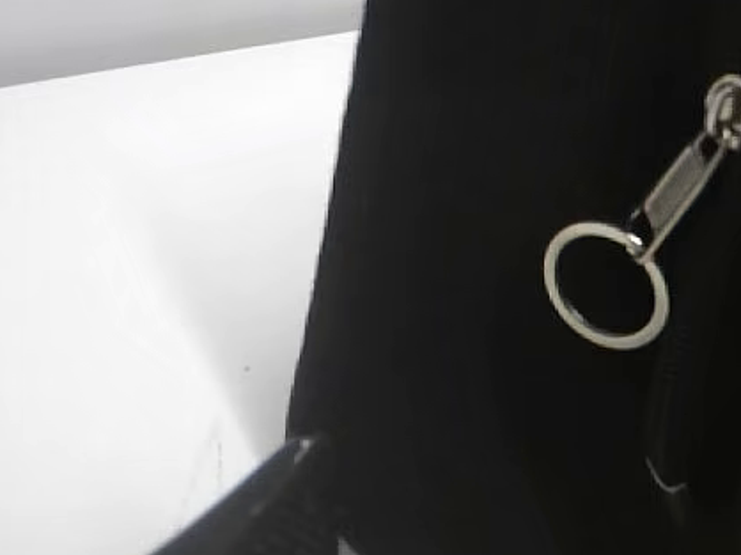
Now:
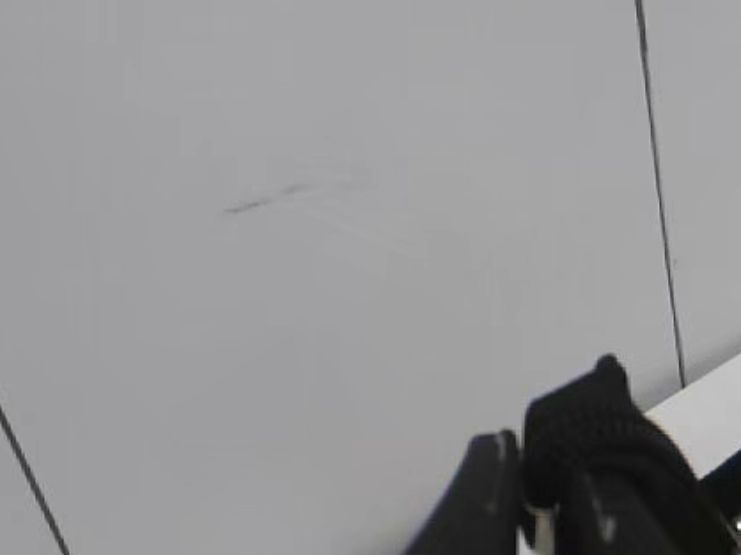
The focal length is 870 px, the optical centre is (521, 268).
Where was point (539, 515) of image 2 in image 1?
on the gripper
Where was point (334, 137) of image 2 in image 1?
out of view
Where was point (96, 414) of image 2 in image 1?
out of view
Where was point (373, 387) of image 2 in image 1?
out of view
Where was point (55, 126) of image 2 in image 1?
out of view
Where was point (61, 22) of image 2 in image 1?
out of view
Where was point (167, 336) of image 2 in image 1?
out of view
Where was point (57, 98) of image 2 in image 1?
out of view
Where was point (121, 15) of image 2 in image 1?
out of view
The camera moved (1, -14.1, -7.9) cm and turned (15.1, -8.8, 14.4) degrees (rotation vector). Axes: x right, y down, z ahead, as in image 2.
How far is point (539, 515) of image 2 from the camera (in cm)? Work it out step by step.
In image 1: it moves with the camera, so can't triangulate
Depth by eye: about 10.6 cm
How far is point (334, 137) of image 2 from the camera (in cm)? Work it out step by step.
In image 1: out of view, so can't triangulate
Depth by eye: about 44.7 cm
